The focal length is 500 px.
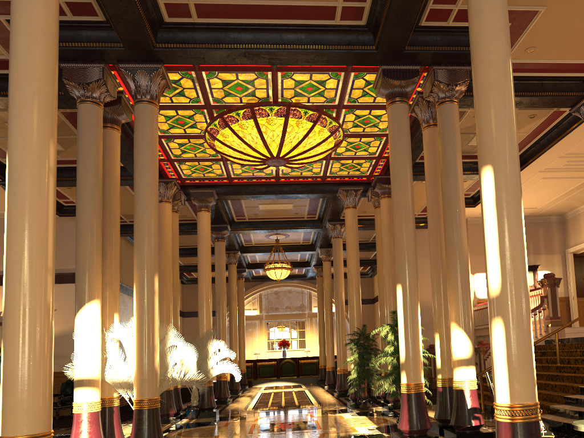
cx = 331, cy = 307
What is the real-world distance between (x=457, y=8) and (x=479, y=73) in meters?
3.37

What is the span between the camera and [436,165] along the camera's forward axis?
8707 mm

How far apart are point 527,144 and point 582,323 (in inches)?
407

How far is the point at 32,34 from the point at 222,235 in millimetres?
12555

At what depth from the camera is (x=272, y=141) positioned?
32.5 feet

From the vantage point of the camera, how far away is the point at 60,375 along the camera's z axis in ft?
48.9

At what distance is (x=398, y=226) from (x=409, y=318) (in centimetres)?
145

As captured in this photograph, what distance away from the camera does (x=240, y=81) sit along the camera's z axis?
28.1 feet

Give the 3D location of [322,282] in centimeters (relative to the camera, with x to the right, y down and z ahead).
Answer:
(-45, -127, 2493)

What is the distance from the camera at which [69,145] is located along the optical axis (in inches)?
423

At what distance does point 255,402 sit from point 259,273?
42.5 feet

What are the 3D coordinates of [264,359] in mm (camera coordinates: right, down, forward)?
(-3448, 2729, 25910)

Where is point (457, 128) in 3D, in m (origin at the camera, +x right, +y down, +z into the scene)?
(1.98, -2.86, 7.94)

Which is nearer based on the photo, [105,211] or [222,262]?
[105,211]

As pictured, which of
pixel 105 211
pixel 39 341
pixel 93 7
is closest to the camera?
pixel 39 341

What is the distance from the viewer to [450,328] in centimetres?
777

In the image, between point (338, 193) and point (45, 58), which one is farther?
point (338, 193)

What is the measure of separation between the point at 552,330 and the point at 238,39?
10.3 metres

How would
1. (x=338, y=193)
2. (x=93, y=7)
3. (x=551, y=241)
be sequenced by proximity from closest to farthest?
(x=93, y=7) → (x=338, y=193) → (x=551, y=241)

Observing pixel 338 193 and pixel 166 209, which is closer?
pixel 166 209

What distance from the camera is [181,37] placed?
7.13 m

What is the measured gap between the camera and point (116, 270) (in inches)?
319

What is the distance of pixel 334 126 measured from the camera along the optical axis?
33.2 feet
